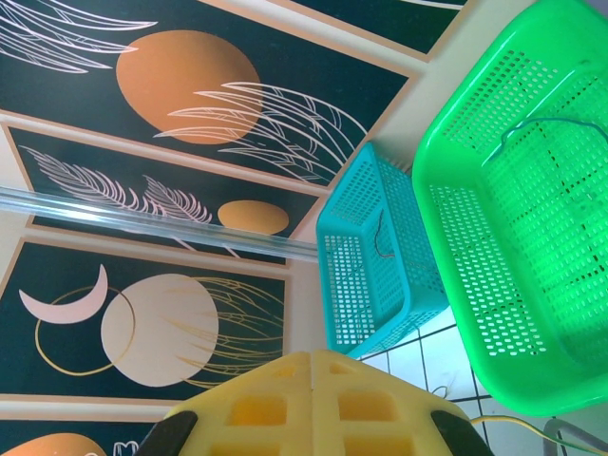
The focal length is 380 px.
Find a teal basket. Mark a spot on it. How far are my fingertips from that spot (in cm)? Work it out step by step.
Where the fingertips would meet: at (312, 370), depth ≈ 9.3 cm
Teal basket: at (381, 282), depth ≈ 74.9 cm
Ahead = object depth - fingertip depth = 74.9 - 9.3 = 65.6 cm
Right of the fingertips ≈ 15.3 cm
Down from the fingertips ≈ 6.7 cm
Distance = sqrt(ahead^2 + right^2 + down^2) = sqrt(65.6^2 + 15.3^2 + 6.7^2) = 67.7 cm
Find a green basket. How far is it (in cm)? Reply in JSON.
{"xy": [511, 175], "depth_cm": 49.5}
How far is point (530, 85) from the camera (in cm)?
45.8
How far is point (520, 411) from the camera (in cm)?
32.6
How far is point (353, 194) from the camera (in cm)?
78.8
